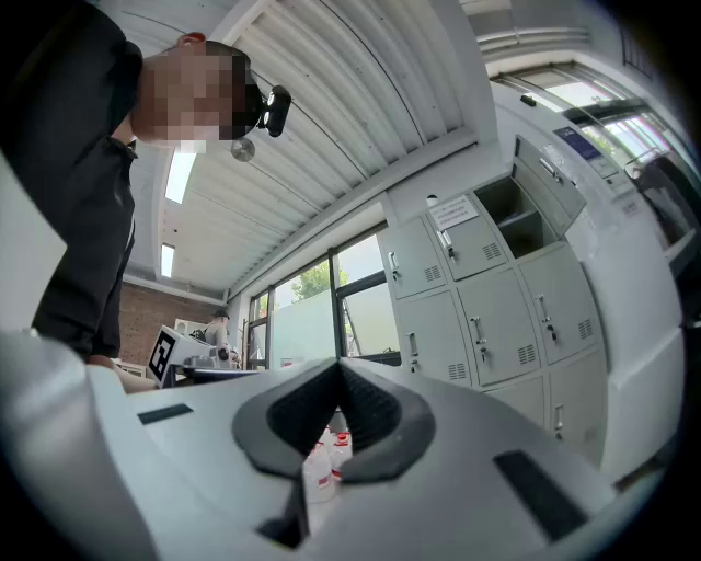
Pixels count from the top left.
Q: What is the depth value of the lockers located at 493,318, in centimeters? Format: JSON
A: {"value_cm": 55.1}
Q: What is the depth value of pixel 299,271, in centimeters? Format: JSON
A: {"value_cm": 287.8}
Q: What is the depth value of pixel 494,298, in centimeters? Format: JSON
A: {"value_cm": 56.7}
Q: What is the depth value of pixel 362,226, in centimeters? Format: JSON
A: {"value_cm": 210.4}
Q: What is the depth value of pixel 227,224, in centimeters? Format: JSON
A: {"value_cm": 206.4}
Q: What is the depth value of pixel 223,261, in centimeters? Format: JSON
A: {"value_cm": 282.0}
